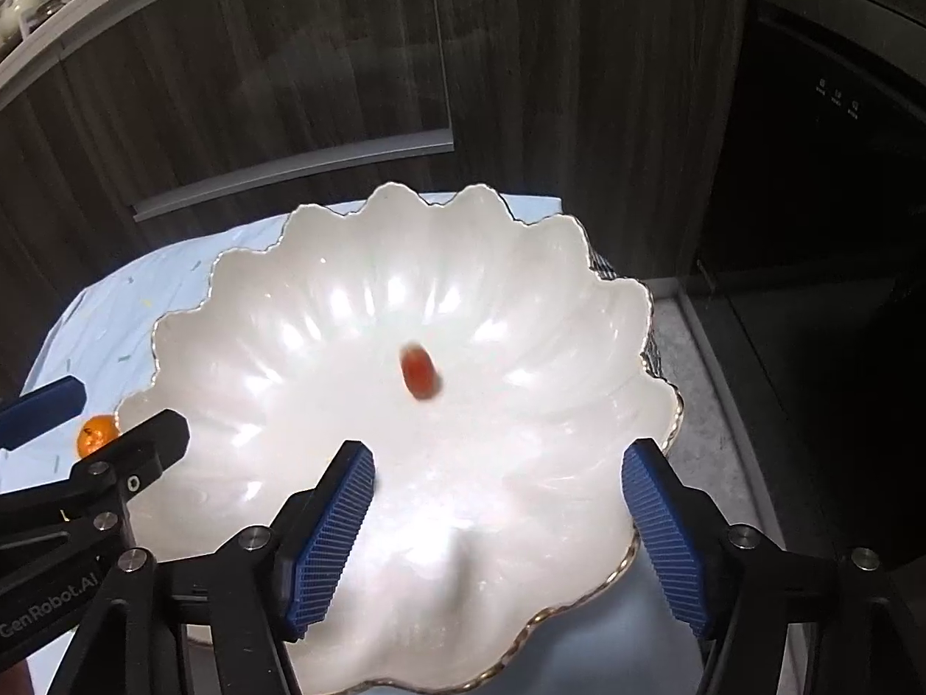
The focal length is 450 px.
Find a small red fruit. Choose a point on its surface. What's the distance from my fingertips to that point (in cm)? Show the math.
Where the fingertips would meet: at (500, 451), depth ≈ 12.9 cm
Small red fruit: at (418, 372), depth ≈ 24.9 cm
Ahead = object depth − fingertip depth = 24.9 − 12.9 = 12.0 cm
Right of the fingertips ≈ -4.5 cm
Down from the fingertips ≈ -1.1 cm
Distance = √(ahead² + right² + down²) = √(12.0² + (-4.5)² + (-1.1)²) = 12.9 cm
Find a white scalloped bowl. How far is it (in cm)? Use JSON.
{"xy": [314, 291], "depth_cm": 29.3}
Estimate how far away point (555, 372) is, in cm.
24.1
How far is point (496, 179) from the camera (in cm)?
66.9
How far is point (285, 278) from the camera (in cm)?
28.3
